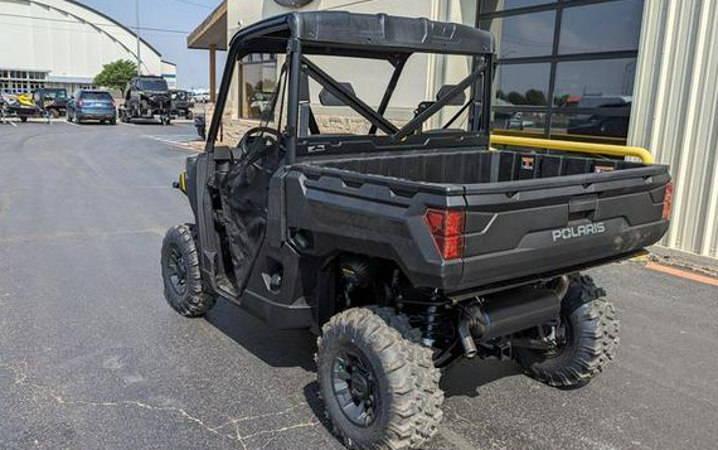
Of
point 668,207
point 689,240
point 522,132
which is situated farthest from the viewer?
point 522,132

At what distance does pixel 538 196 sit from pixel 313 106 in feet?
5.03

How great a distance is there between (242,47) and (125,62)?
76394mm

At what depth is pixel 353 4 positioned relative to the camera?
12.3 metres

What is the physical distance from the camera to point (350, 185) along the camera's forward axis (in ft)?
9.78

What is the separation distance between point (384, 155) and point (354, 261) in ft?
3.00

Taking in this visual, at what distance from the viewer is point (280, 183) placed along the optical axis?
132 inches

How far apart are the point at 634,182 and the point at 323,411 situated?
210 cm

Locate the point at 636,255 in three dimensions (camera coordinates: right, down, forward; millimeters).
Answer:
(1570, 171, 3535)

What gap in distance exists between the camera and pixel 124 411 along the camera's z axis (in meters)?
3.49

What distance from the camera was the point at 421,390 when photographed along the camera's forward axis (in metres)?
2.87

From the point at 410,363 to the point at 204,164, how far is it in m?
2.29

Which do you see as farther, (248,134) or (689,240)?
(689,240)

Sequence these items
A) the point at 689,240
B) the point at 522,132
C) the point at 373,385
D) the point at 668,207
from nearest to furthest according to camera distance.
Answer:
the point at 373,385, the point at 668,207, the point at 689,240, the point at 522,132

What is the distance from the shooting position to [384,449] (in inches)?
114

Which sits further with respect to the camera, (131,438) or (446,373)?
(446,373)

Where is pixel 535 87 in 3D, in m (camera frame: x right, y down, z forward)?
(2.62, -2.04, 9.26)

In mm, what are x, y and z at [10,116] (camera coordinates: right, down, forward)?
(-19452, -6051, 34868)

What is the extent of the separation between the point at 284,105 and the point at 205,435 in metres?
1.83

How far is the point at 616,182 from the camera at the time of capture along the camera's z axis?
3.17 meters

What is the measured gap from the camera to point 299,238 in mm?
3373

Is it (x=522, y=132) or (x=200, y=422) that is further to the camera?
(x=522, y=132)

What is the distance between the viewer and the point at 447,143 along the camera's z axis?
4.21 m
